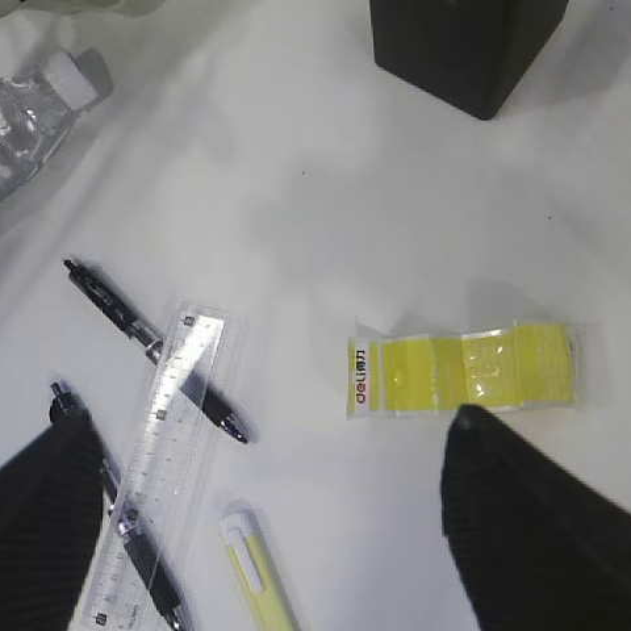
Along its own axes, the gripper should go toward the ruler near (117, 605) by 7.2 centimetres left and 20.2 centimetres down.
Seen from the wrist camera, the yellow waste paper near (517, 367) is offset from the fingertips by 11.5 centimetres right.
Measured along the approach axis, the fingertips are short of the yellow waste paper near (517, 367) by 14.8 centimetres.
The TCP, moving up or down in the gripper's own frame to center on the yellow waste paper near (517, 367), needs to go 7.9 centimetres down.
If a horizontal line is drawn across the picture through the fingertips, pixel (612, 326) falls above it.
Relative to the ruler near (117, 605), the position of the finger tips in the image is higher.
